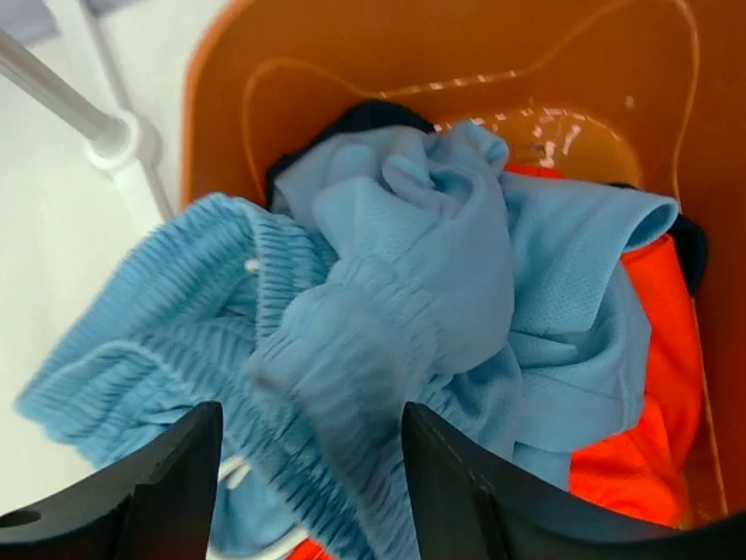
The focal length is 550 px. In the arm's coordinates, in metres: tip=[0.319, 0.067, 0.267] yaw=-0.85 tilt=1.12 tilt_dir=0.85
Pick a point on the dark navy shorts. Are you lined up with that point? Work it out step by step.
Dark navy shorts: pixel (357, 116)
Going straight down, the gripper lands at: (320, 419)
Gap right in the image ≈ -0.013 m (measured in the arm's xy plane; from this camera angle, the point appears right of the landing spot)
Gap up in the image ≈ 0.207 m
Image right, in the arm's axes = (cos(yaw), sin(yaw)) = (cos(-0.85), sin(-0.85)) = (0.660, -0.751)
Image up, in the arm's axes = (-sin(yaw), cos(yaw)) = (0.751, 0.660)
Move = gap right * image right + gap up * image up = -0.013 * (0.660, -0.751) + 0.207 * (0.751, 0.660) = (0.147, 0.146) m
New position = tip + move = (0.319, 0.067) + (0.147, 0.146) = (0.466, 0.213) m
Length of the move = sqrt(0.147^2 + 0.146^2) = 0.207 m
Lined up (within 0.02 m)? 0.207 >= 0.02, so no
